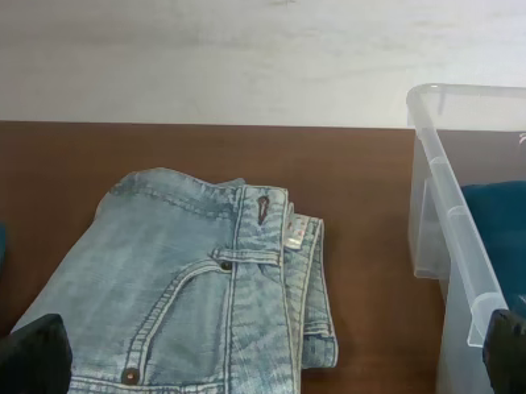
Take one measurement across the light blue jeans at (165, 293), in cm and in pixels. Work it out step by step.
Physical span ≈ 19.7 cm
Endpoints: (41, 293), (326, 293)
Span in pixels = 326 - 41 = 285 px
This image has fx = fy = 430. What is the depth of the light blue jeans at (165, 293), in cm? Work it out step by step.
Depth = focal length · physical span / span in pixels = 430 · 19.7 / 285 = 29.7 cm
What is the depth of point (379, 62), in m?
0.580
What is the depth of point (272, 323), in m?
0.267
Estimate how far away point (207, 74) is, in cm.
60.6
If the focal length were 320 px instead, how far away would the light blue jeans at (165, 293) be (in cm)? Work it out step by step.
Depth = focal length · physical span / span in pixels = 320 · 19.7 / 285 = 22.1 cm
